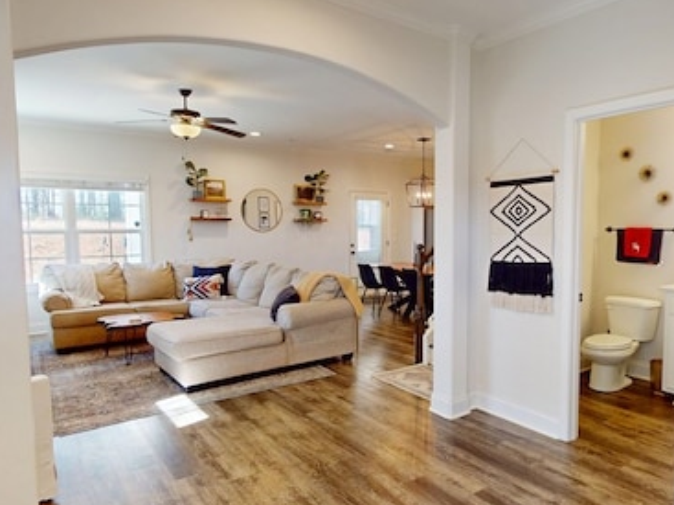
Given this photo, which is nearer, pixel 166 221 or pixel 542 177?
pixel 542 177

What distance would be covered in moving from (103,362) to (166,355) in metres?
1.09

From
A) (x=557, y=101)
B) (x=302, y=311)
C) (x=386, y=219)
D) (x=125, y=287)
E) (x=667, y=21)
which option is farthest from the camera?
(x=386, y=219)

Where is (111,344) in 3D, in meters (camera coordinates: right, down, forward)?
(-2.46, 1.03, 6.11)

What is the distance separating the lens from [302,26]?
9.69 ft

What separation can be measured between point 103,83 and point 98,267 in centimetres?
248

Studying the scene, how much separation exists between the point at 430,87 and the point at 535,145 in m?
0.80

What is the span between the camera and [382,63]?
3.26 m

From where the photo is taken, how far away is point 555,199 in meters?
3.13

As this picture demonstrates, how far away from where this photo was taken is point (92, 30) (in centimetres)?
239

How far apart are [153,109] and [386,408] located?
4290mm

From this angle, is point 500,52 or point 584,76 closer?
point 584,76

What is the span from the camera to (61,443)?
3.46 metres

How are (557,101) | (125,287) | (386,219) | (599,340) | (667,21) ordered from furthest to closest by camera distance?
(386,219), (125,287), (599,340), (557,101), (667,21)

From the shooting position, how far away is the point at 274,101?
18.5 ft

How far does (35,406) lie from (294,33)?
2.31 m

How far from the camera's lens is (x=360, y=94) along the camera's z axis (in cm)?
518

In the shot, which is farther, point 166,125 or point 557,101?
point 166,125

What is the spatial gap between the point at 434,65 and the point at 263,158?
517 cm

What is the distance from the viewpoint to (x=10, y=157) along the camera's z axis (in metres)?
2.15

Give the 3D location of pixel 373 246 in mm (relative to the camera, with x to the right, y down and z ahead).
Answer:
(720, -97, 9529)

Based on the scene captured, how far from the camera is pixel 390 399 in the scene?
4.04 meters

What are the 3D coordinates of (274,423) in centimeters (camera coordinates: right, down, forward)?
(-41, 118, 365)
